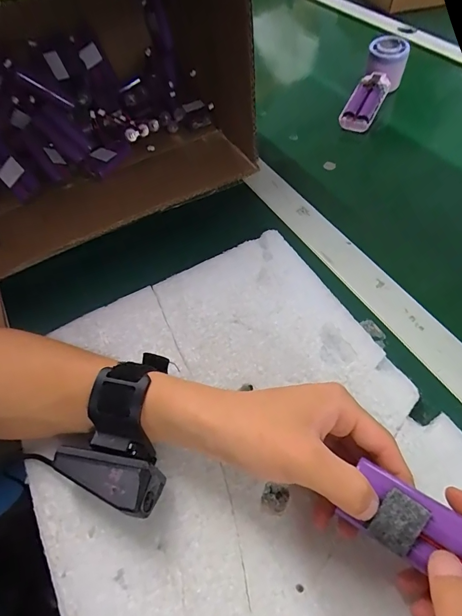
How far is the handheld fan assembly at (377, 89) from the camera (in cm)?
54.2
